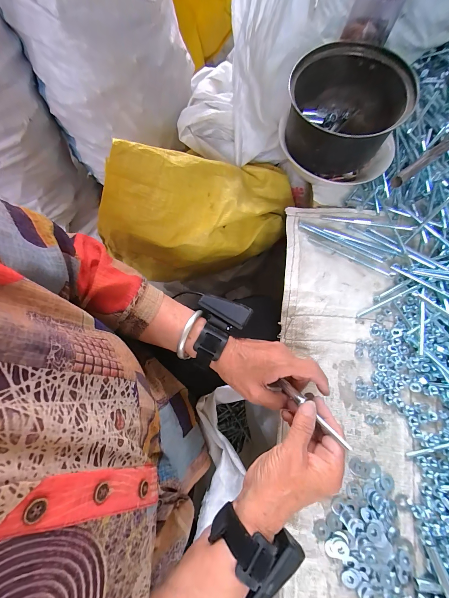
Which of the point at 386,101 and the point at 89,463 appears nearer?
the point at 89,463

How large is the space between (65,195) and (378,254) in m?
0.642

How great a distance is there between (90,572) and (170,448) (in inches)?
5.93

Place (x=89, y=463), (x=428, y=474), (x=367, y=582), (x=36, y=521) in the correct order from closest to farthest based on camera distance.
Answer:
(x=36, y=521), (x=89, y=463), (x=367, y=582), (x=428, y=474)

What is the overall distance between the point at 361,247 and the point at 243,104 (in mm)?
318

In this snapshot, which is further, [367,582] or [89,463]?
[367,582]

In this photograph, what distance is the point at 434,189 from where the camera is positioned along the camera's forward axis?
42.7 centimetres

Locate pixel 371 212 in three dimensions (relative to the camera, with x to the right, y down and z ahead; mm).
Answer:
(260, -153, 442)

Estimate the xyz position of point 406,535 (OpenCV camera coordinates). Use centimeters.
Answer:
(22.3, 29.1, 30.9)

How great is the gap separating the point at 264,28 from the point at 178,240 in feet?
1.363

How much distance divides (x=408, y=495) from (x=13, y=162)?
791 millimetres

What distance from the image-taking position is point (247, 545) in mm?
222

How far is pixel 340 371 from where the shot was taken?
36.5cm

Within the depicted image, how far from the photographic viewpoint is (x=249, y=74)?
417mm

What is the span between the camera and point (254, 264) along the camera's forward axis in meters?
0.604

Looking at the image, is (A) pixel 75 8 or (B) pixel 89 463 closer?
(B) pixel 89 463

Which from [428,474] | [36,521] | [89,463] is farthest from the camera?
[428,474]

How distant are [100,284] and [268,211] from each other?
1.119 ft

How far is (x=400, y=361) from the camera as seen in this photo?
368 millimetres

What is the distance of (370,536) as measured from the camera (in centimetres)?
29.7

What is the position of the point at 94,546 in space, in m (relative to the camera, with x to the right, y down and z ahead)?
(-0.089, 0.171, 0.173)

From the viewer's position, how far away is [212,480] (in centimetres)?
37.5

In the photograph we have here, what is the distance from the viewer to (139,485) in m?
0.211
